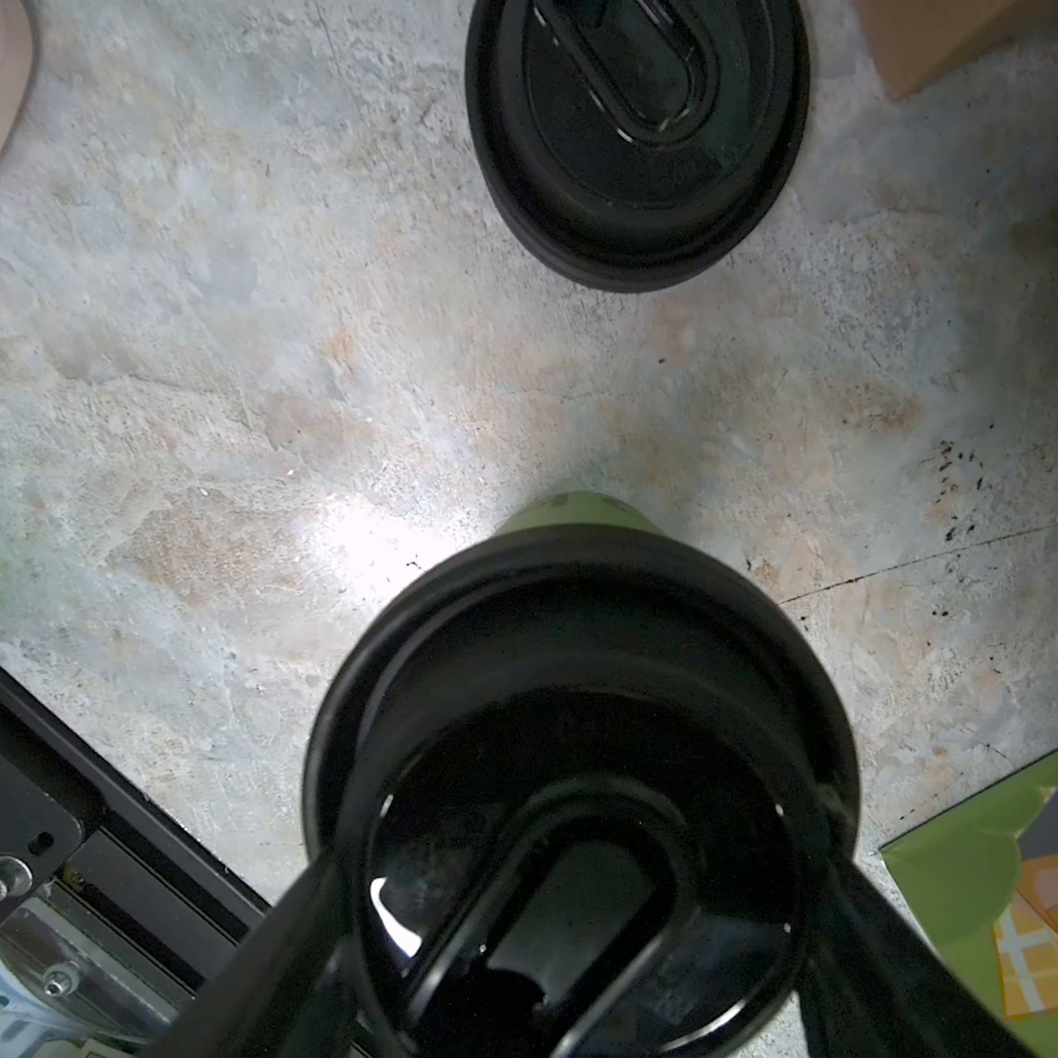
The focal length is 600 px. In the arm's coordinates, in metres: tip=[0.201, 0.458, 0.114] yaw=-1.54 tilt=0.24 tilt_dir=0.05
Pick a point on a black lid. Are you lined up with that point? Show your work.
Black lid: pixel (637, 104)
Going straight down, the gripper lands at: (569, 860)
Gap right in the picture ≈ 0.017 m
Gap up in the picture ≈ 0.130 m
Picture right, in the arm's axes = (cos(yaw), sin(yaw)) = (cos(-1.54), sin(-1.54)) = (0.031, -1.000)
Picture up, in the arm's axes = (-sin(yaw), cos(yaw)) = (1.000, 0.031)
Move = gap right · picture right + gap up · picture up = 0.017 · (0.031, -1.000) + 0.130 · (1.000, 0.031) = (0.131, -0.013) m
New position = tip + move = (0.201, 0.458) + (0.131, -0.013) = (0.332, 0.445) m
Length of the move = √(0.131² + (-0.013)²) = 0.132 m
Lined up (within 0.02 m)? 0.132 ≥ 0.02, so no
